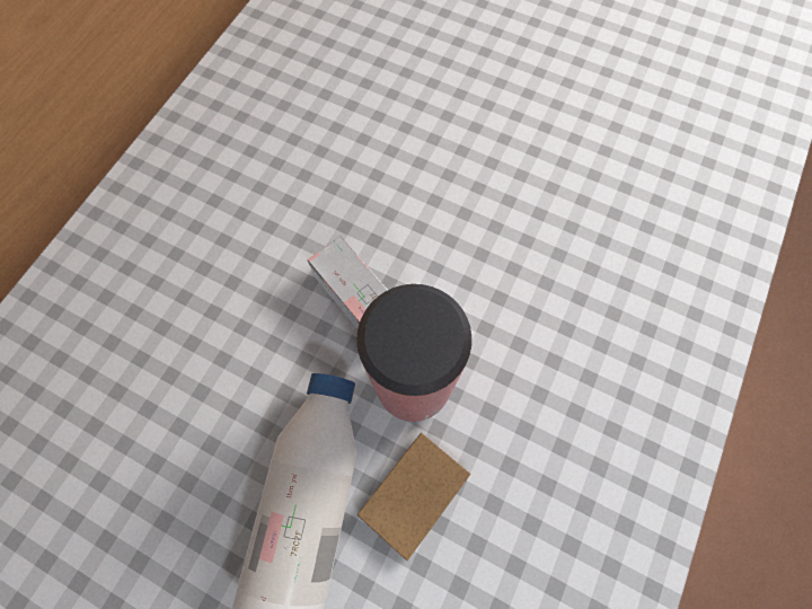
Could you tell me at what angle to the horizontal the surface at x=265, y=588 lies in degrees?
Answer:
10°
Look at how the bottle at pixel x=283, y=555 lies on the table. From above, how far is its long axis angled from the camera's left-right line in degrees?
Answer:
79°
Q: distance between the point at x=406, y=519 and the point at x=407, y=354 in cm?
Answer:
14.4 cm
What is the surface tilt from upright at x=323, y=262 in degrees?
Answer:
90°
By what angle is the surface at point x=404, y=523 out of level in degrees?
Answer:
0°
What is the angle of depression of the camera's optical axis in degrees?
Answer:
71°
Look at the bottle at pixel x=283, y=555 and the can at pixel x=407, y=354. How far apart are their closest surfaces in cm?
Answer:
1.2 cm
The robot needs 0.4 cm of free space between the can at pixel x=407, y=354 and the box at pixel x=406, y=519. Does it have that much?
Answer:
yep
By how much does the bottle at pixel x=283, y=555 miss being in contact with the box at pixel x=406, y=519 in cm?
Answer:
0.9 cm
